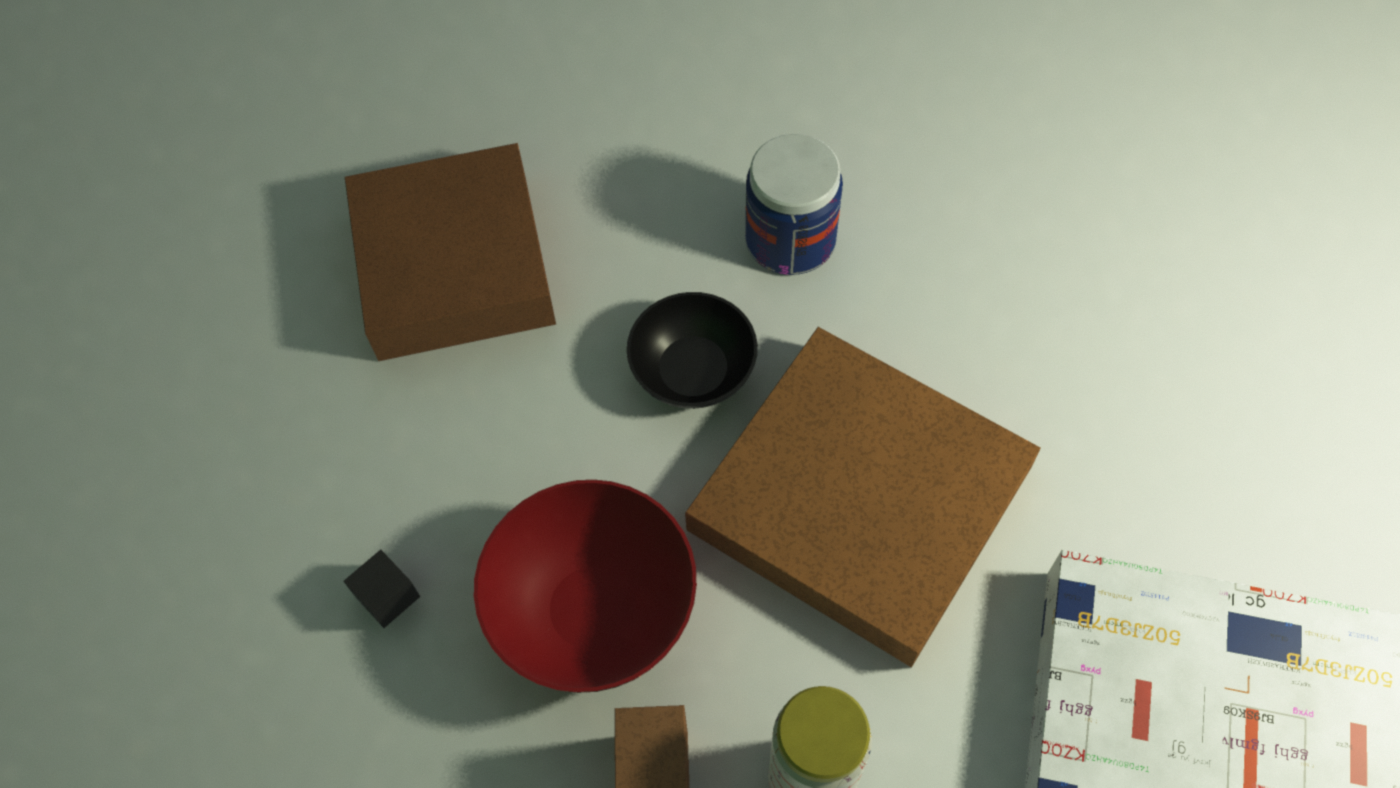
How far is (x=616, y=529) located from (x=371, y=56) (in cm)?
58.4

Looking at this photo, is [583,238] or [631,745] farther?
[583,238]

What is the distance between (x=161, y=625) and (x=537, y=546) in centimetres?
30.9

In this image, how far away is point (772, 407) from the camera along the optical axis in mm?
1119

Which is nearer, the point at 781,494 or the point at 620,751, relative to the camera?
the point at 620,751

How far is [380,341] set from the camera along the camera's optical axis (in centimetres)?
116.5

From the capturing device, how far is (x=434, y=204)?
1.208 m

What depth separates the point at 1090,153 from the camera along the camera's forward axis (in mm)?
1281

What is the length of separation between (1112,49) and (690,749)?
80.3 centimetres

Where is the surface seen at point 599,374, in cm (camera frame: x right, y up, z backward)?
(-8.8, 1.7, -118.2)

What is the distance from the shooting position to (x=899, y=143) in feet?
4.236

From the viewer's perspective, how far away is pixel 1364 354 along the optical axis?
1.174m

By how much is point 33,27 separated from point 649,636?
36.12 inches

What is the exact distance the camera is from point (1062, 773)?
96.2 centimetres

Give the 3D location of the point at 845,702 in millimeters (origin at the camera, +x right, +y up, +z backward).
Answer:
(96, -204, -893)

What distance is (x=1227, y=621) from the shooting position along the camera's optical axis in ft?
3.318

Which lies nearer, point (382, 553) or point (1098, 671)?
point (1098, 671)
